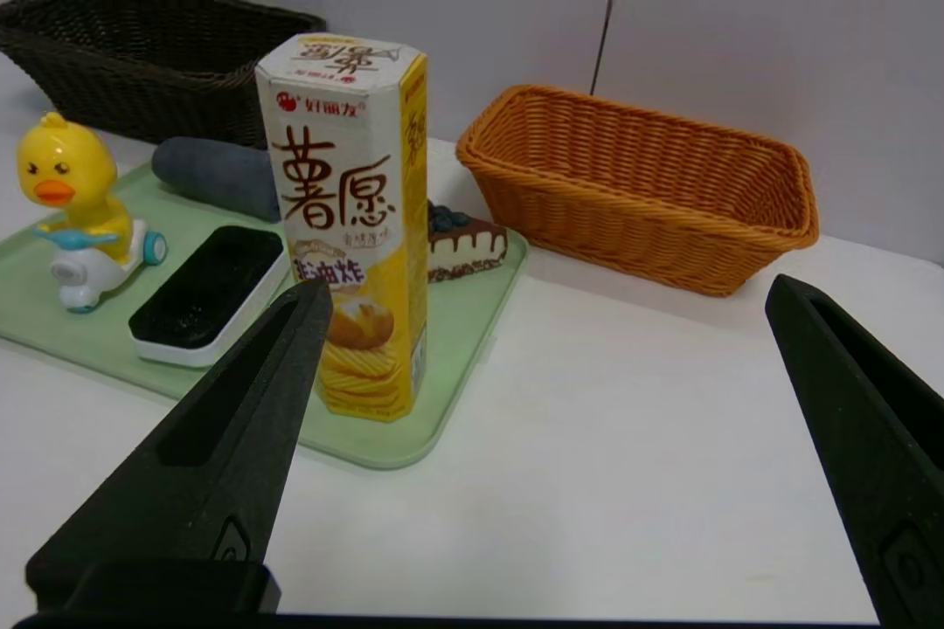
Which way should the orange wicker basket @ (686, 225) slide to reach the nearer side edge of the photo, right or left?
right
Would a person facing the camera need to reach to their left to get the orange wicker basket @ (686, 225)?
yes
